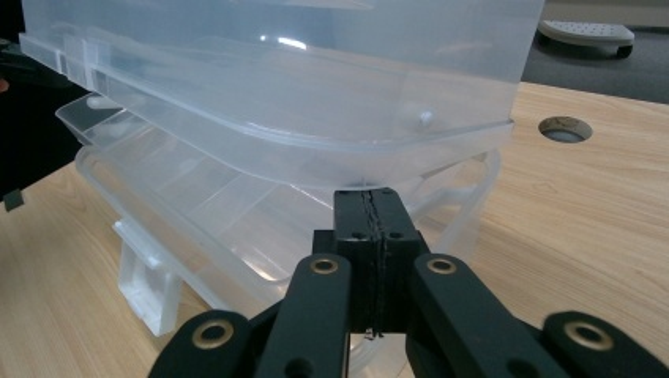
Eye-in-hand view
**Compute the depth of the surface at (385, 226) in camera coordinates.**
0.087 metres

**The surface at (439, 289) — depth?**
0.066 metres

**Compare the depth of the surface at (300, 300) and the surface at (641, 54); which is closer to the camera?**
the surface at (300, 300)

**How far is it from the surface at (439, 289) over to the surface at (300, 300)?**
0.027 metres

